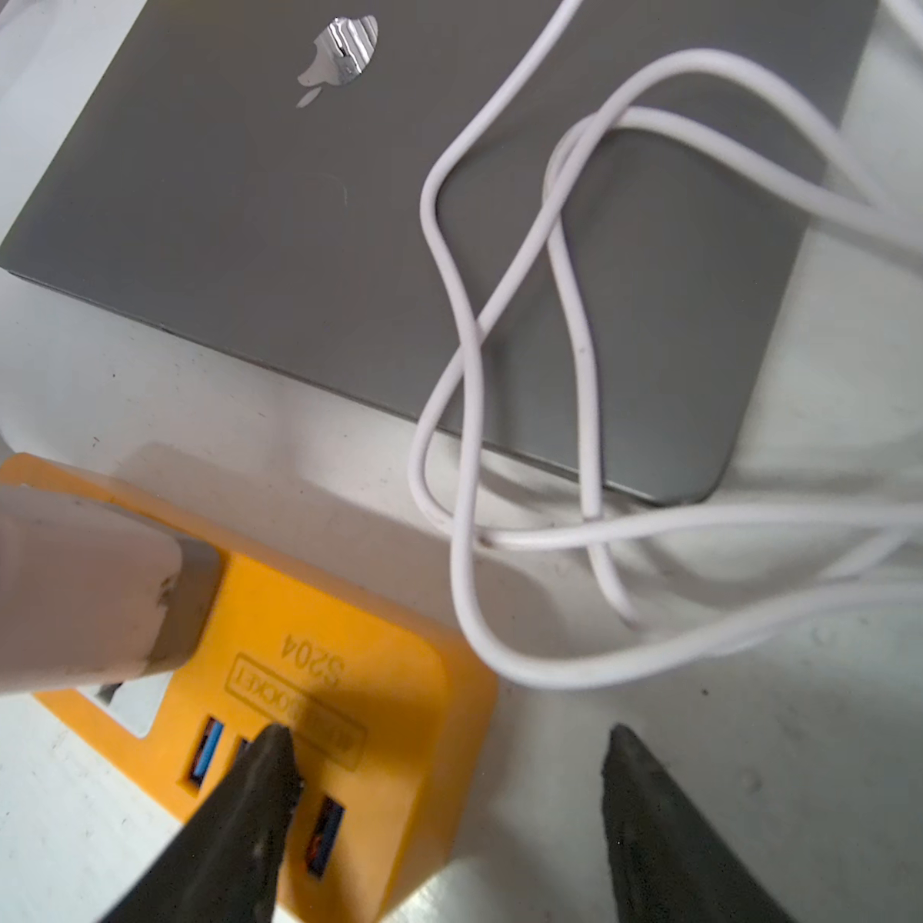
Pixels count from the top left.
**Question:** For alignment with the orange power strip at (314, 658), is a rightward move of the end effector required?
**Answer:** No.

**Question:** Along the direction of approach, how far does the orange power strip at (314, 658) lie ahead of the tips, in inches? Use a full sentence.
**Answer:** Along where the gripper points, the separation between its tips and the orange power strip at (314, 658) is 0.4 in.

